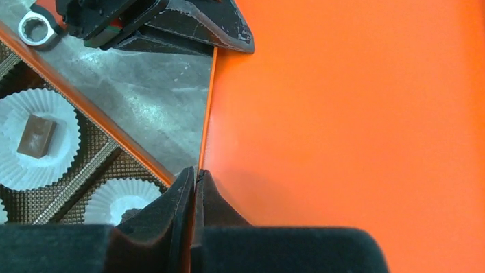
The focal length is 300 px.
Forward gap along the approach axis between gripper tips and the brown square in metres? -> 0.088 m
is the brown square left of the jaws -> Yep
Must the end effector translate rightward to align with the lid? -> Yep
